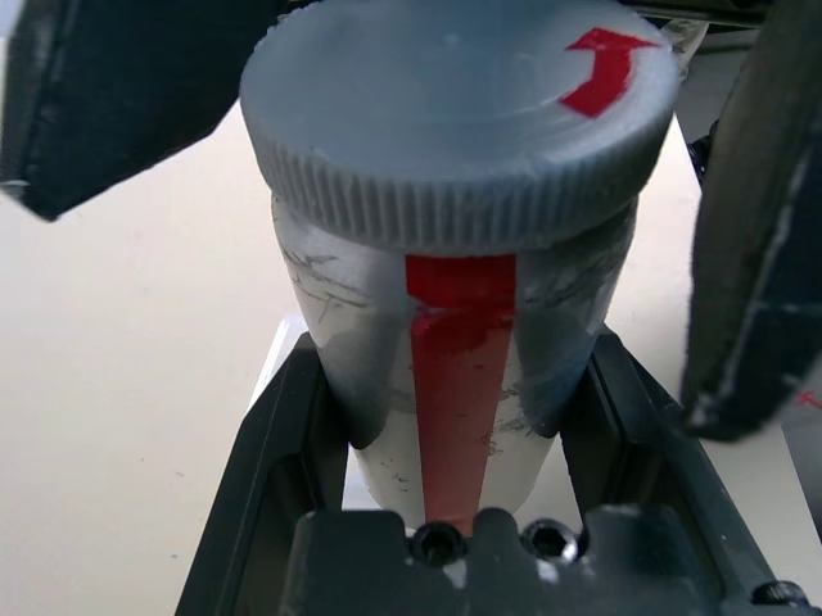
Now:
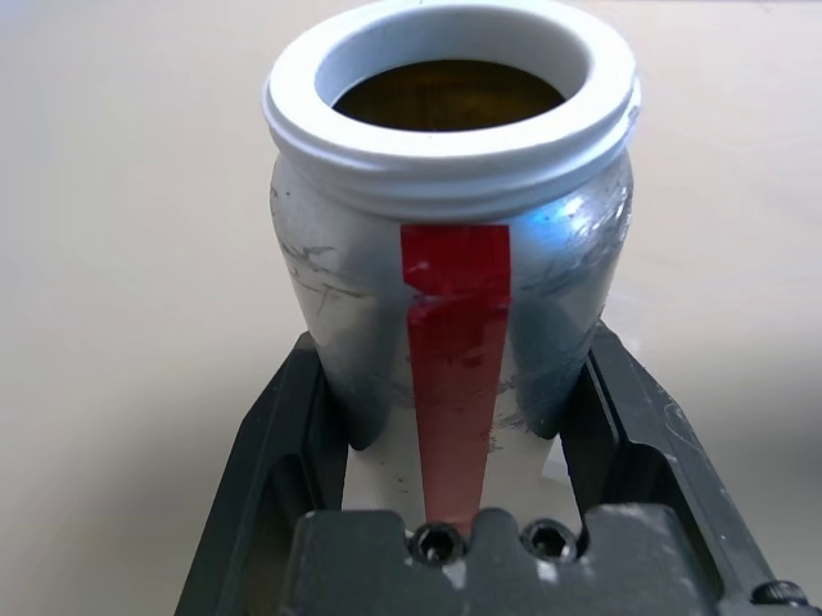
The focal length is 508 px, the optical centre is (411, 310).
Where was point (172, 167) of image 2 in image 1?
[8, 251]
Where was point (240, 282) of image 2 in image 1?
[103, 369]
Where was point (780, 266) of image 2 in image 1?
hidden
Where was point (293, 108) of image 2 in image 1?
moved
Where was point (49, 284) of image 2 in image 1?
out of view
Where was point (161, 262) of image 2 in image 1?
[9, 362]
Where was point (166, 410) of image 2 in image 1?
[36, 527]
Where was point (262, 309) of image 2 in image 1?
[131, 394]
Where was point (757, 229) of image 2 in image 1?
hidden
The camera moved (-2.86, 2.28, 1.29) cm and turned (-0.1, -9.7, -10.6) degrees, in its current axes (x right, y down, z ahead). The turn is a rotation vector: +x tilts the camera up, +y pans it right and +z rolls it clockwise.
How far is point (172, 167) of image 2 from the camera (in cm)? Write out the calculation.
In image 1: (8, 251)
Lens distortion: small
Corrected for the turn = (8, 251) rotated by (0.1, 9.7, 10.6) degrees = (147, 198)
Shift in y = 198 - 167 = 31 px
Pixels from centre = 198 - 310 = -112 px
Depth = (focal length × move down - pixels from centre × move ahead) / shift = (508 × 2.28 - (-112) × 1.29) / 31 = (1158.24 - (-144.48)) / 31 = 1302.72 / 31 = 42.0 cm
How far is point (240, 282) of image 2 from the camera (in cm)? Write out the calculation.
In image 1: (103, 369)
Lens distortion: small
Corrected for the turn = (103, 369) rotated by (0.1, 9.7, 10.6) degrees = (205, 318)
Shift in y = 318 - 282 = 36 px
Pixels from centre = 318 - 310 = 8 px
Depth = (focal length × move down - pixels from centre × move ahead) / shift = (508 × 2.28 - 8 × 1.29) / 36 = (1158.24 - 10.32) / 36 = 1147.92 / 36 = 31.9 cm
